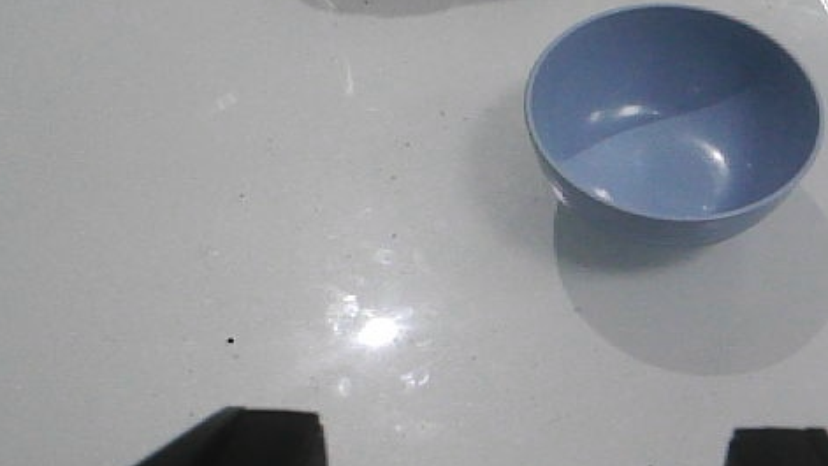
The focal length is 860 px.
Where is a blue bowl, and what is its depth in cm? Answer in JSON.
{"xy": [672, 120], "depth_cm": 45.3}
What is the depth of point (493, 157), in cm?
45.0
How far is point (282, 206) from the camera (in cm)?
43.0
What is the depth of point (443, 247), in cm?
41.7
